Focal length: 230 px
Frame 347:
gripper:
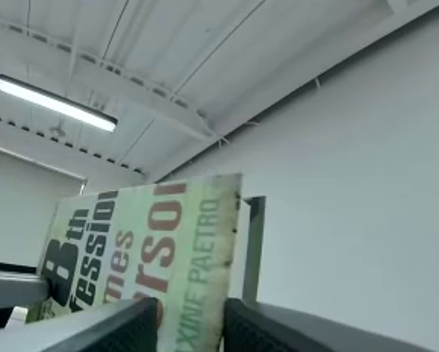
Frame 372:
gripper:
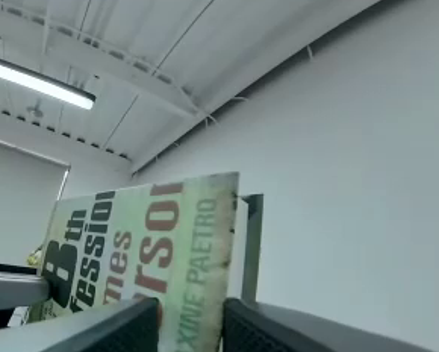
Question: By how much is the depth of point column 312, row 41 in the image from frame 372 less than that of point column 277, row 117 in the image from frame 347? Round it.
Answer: 0.5 m

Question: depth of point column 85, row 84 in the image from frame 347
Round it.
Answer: 1.7 m

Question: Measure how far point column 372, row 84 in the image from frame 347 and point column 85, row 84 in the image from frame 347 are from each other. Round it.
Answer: 2.1 m

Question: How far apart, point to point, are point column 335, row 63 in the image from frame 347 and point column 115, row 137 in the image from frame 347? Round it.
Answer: 2.5 m

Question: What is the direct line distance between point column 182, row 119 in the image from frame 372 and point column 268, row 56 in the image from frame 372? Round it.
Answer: 1.1 m

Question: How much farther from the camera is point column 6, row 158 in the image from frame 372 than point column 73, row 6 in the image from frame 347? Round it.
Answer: 1.2 m

